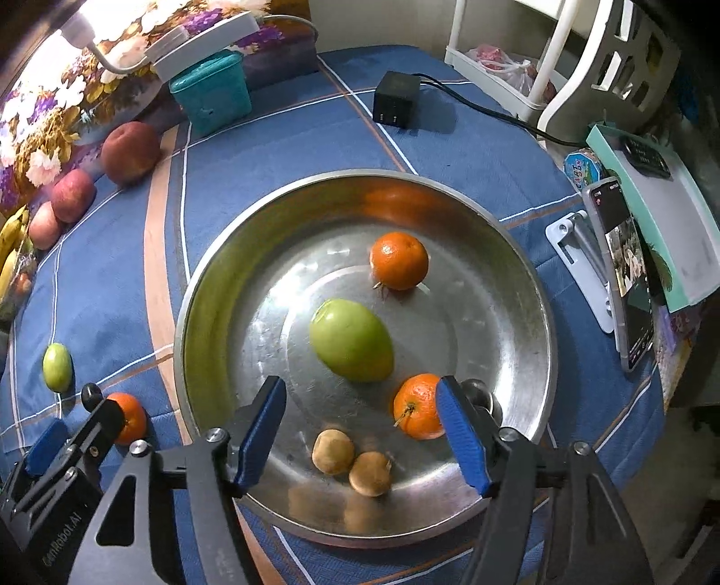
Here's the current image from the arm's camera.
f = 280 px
the bowl near (352, 340) distance from lens (inches):
5.4
point (363, 389) vs point (324, 75) nearer camera:
point (363, 389)
estimated 3D distance, point (536, 335) to point (324, 75) (inches):
15.0
estimated 3D distance, point (383, 386) to the bowl near (352, 340) (inches):
1.8
viewer distance to point (383, 386) (inches):
6.6
point (536, 335) observed depth (inches):
5.9
